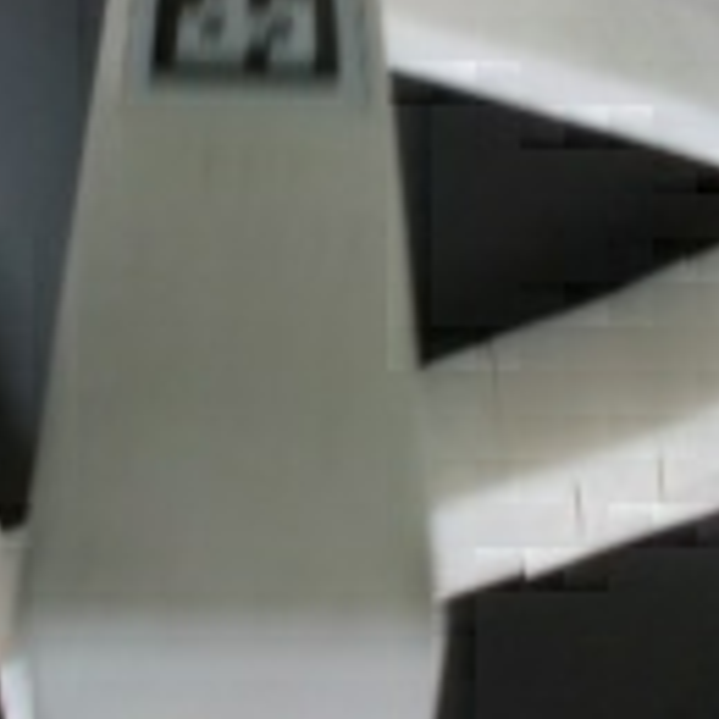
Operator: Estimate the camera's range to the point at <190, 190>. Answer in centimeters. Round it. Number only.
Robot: 8
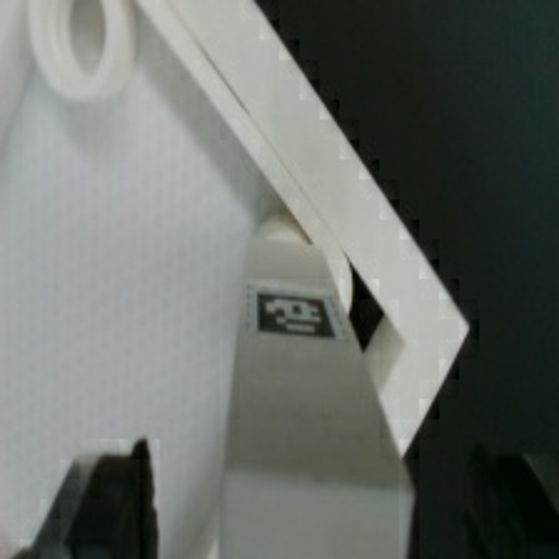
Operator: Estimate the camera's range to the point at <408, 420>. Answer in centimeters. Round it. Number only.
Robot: 18
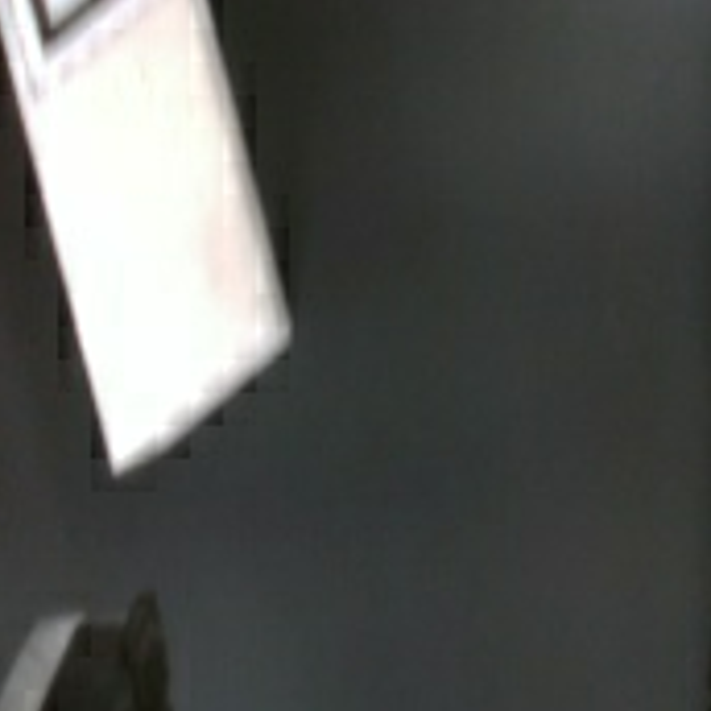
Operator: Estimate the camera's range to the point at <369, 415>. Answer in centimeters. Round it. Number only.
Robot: 15
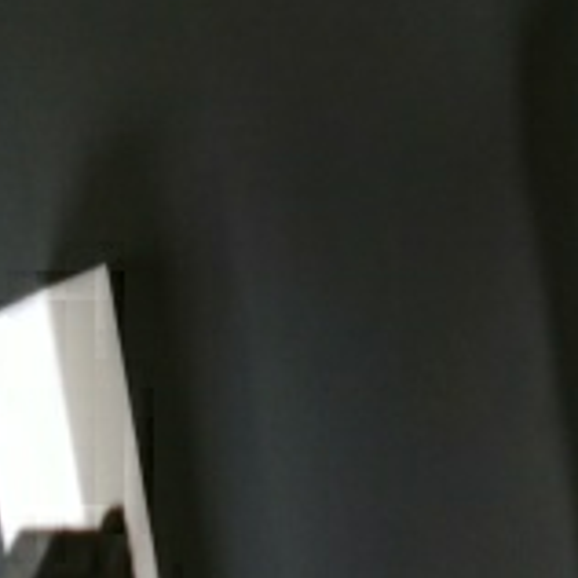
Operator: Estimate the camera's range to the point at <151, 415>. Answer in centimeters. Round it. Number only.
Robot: 17
